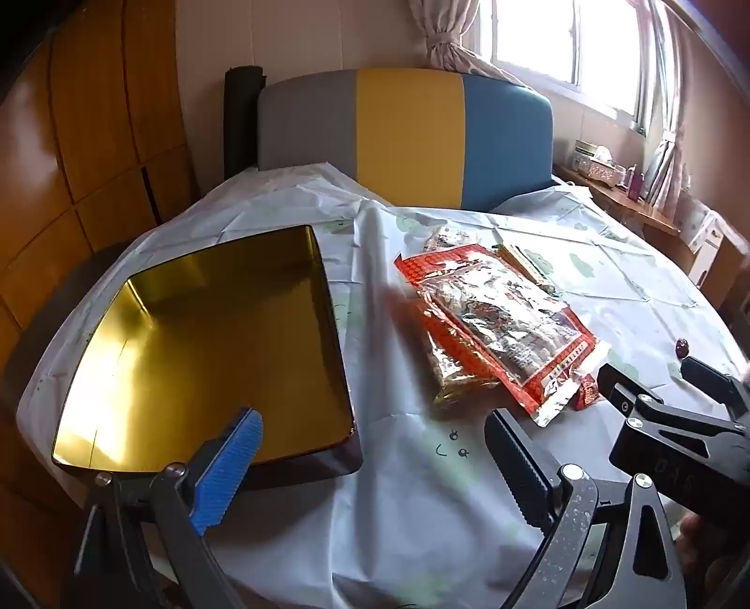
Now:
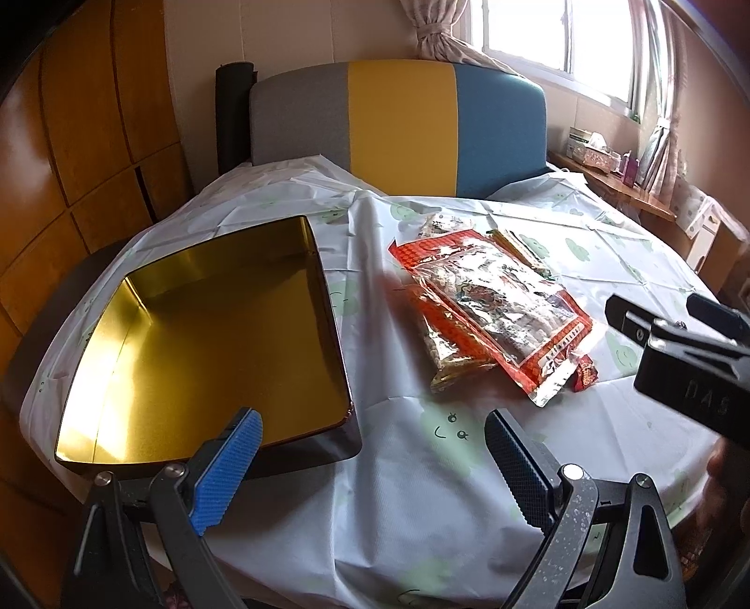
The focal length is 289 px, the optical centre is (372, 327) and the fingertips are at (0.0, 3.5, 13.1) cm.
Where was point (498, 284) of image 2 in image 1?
[503, 301]
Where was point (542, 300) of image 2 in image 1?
[546, 318]
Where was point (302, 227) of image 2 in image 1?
[307, 236]
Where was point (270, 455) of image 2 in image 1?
[270, 470]
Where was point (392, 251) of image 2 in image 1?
[397, 264]
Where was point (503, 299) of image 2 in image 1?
[507, 317]
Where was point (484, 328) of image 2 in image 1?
[488, 346]
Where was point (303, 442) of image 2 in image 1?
[303, 459]
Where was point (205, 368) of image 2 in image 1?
[206, 375]
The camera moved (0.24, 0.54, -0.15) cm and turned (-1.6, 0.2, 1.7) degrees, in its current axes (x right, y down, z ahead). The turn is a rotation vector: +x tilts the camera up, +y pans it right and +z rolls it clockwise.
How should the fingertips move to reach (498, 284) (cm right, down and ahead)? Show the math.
In image 1: (503, 301)
Lens distortion: small
Corrected for the turn = (503, 301) rotated by (1.6, -0.2, -1.7) degrees = (501, 289)
Disparity in y = 289 - 284 = 5 px, too small to triangulate
Depth ≈ 24.4 cm
Right of the camera ≈ 11.6 cm
Down from the camera ≈ -3.9 cm
Offset = (right, down, depth) - fingertips = (11.6, -3.9, 24.4) - (0.0, 3.5, 13.1) = (11.6, -7.4, 11.3) cm
Between the fingers? no
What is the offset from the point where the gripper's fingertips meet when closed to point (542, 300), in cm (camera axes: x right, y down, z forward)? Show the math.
In image 1: (546, 318)
Lens distortion: too large to triangulate
Depth ≈ 23.8 cm
Right of the camera ≈ 16.1 cm
Down from the camera ≈ -2.5 cm
Offset = (right, down, depth) - fingertips = (16.1, -2.5, 23.8) - (0.0, 3.5, 13.1) = (16.1, -6.0, 10.7) cm
Between the fingers? no
